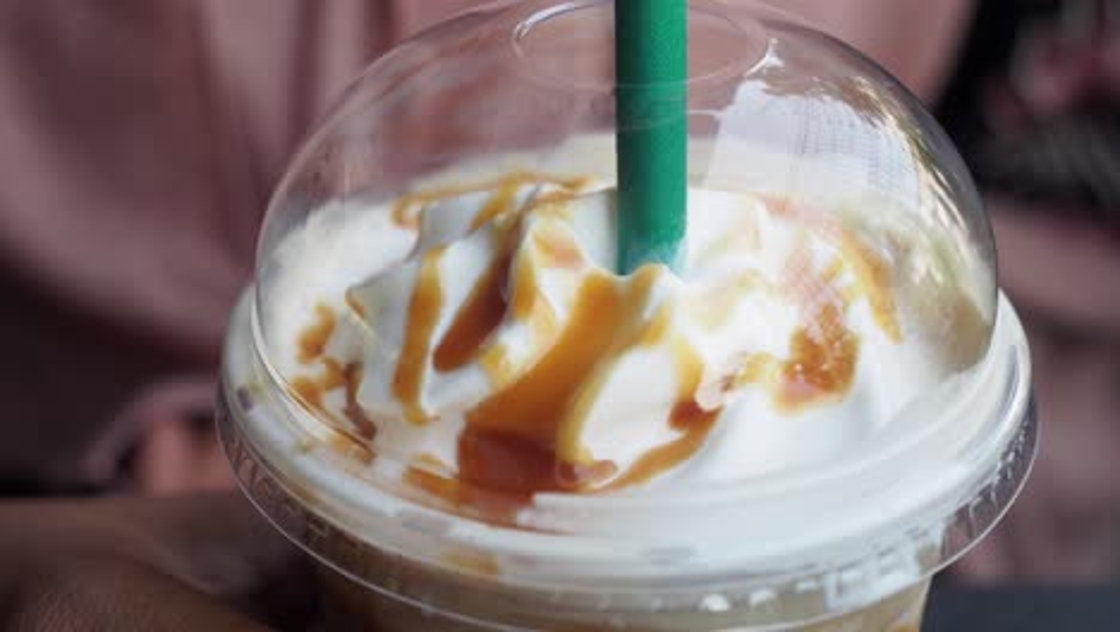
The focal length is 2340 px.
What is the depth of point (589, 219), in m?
0.266
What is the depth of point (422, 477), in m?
0.251
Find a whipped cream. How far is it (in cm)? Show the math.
Location: (597, 345)
Edge pixels: (271, 326), (980, 321)
Size in pixels = √((980 − 271)² + (326 − 321)²) = 709 px
Physical size ≈ 7.8 cm
Distance = focal length × physical size / size in pixels = 2340 × 7.8 / 709 = 25.7 cm
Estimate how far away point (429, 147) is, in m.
0.297
